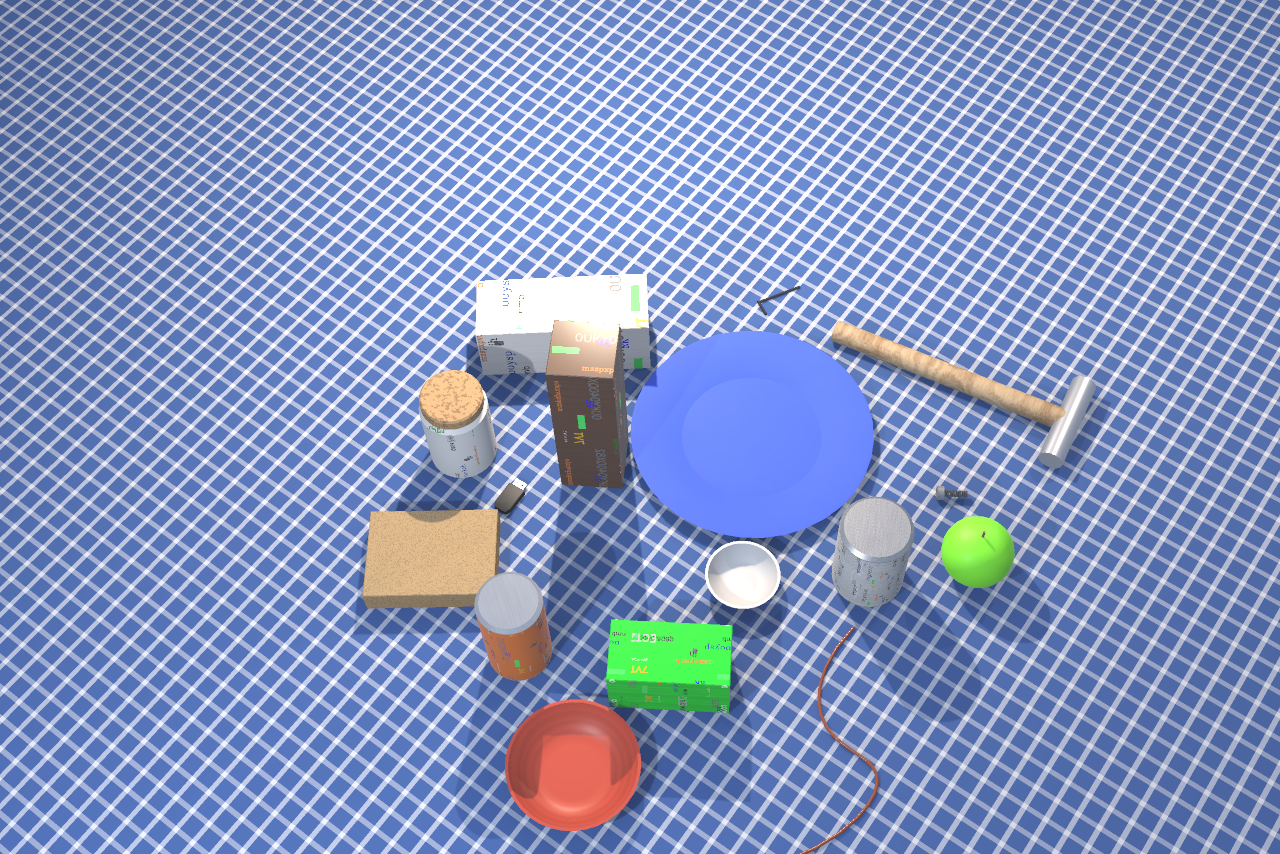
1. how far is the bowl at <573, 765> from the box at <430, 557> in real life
Approx. 0.27 metres.
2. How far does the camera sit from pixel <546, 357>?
Approx. 1.75 metres.
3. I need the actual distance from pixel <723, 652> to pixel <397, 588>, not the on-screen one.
Approx. 0.35 metres.
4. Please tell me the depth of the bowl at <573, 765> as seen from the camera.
Approx. 1.53 metres.
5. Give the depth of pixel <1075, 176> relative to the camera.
Approx. 1.91 metres.
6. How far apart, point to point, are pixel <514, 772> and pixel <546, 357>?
Approx. 0.48 metres.
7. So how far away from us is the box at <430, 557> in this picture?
Approx. 1.63 metres.
